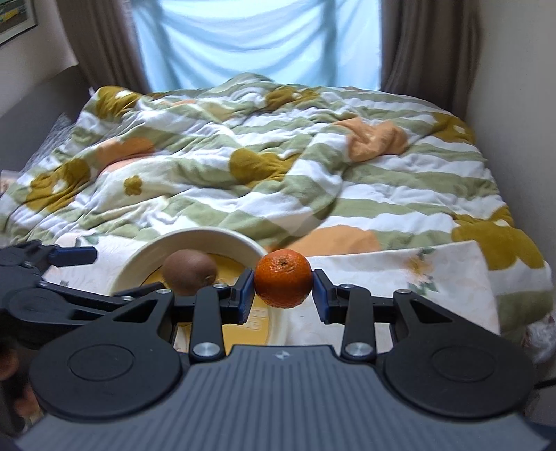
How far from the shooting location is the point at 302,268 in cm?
13.1

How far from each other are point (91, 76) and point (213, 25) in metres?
0.785

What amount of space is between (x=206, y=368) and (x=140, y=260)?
0.249 metres

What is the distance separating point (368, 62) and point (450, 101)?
0.449m

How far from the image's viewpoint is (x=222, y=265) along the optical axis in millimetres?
268

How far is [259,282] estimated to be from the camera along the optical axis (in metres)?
0.130

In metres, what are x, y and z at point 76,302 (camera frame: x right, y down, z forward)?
(-0.121, 0.052, 0.111)

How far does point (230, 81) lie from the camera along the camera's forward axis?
1.040 m

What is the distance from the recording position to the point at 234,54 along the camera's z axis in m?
1.142

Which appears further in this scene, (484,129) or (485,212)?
(484,129)

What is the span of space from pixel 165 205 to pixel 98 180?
313 mm

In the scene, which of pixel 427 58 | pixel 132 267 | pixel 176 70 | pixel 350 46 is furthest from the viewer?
pixel 176 70

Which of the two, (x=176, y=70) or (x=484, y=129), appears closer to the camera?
(x=484, y=129)

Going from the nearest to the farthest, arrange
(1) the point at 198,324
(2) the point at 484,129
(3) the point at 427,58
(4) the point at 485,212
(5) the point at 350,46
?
(1) the point at 198,324
(4) the point at 485,212
(2) the point at 484,129
(3) the point at 427,58
(5) the point at 350,46

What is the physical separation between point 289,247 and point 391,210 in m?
0.234

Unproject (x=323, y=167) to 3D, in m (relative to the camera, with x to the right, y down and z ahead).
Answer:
(0.096, -0.111, 0.584)

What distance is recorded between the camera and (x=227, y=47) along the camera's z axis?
111.7cm

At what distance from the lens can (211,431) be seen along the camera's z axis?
3.2 centimetres

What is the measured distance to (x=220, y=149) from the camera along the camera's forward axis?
666 millimetres

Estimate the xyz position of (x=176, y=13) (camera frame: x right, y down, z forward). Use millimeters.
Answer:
(-552, -1060, 964)

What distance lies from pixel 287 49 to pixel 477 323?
131.2cm

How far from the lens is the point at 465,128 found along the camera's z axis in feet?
2.430
